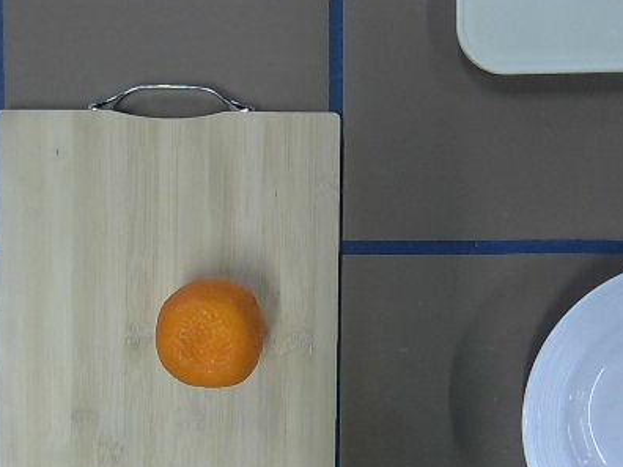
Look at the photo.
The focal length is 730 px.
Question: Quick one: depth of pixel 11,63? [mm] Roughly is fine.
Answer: Around 514 millimetres.

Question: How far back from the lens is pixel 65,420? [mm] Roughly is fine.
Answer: The camera is 513 millimetres from pixel 65,420.

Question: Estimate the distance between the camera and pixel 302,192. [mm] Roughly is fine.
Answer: I'd estimate 521 millimetres.

